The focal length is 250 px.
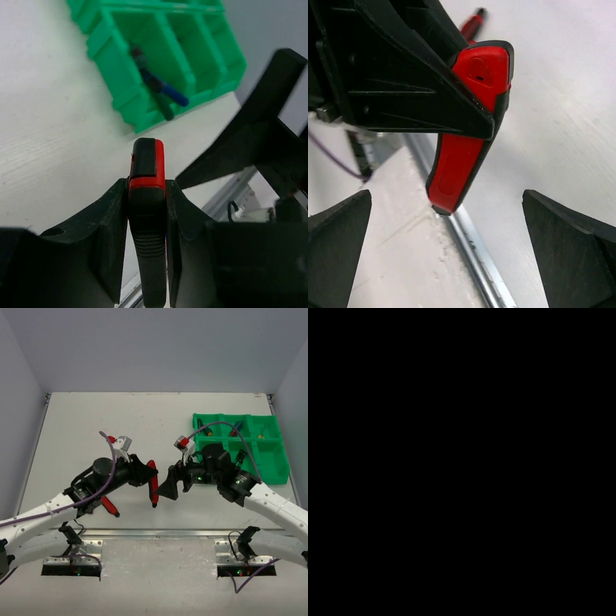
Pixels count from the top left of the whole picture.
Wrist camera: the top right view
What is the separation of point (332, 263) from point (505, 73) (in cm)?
11.4

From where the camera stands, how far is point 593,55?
1.103 feet

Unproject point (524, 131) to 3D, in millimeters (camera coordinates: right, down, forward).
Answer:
(86, -32, 357)

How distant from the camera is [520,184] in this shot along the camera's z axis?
34.1 centimetres

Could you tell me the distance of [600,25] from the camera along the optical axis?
0.34 metres

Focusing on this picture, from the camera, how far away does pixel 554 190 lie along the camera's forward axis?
320mm

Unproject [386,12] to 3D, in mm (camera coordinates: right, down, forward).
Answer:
(-34, -62, 109)

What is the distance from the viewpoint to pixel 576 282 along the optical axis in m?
0.09

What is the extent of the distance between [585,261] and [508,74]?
87 mm

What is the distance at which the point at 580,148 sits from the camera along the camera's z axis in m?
0.32

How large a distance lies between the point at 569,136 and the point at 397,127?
0.25 meters

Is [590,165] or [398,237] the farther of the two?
[398,237]

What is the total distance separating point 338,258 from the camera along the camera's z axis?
0.10 m

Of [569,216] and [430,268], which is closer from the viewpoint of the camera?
[569,216]

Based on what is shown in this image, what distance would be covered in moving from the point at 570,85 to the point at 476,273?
0.28 m

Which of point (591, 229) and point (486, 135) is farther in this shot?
point (486, 135)

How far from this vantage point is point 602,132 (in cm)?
31.1
